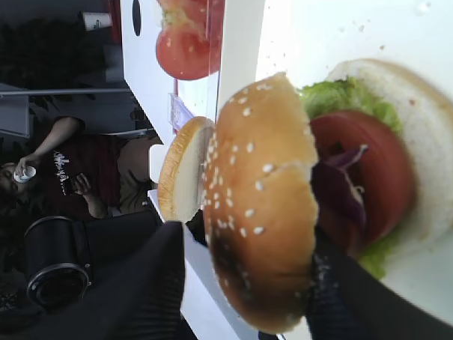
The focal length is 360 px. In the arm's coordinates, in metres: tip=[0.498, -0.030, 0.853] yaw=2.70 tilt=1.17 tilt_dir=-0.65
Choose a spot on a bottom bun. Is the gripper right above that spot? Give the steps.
Bottom bun: at (442, 153)
Where the gripper would land: (413, 217)
Offset right in the picture: about 0.019 m
Offset up in the picture: about 0.031 m
Picture right, in the arm's axes = (cos(yaw), sin(yaw)) = (cos(2.70), sin(2.70)) = (-0.904, 0.427)
Picture up, in the arm's axes = (-sin(yaw), cos(yaw)) = (-0.427, -0.904)
Move = offset right * picture right + offset up * picture up = 0.019 * (-0.904, 0.427) + 0.031 * (-0.427, -0.904) = (-0.030, -0.020) m
Goal = tip + move = (0.498, -0.030) + (-0.030, -0.020) = (0.468, -0.050) m
Length of the move = sqrt((-0.030)^2 + (-0.020)^2) = 0.036 m
Lined up (within 0.02 m)? 0.036 >= 0.02, so no
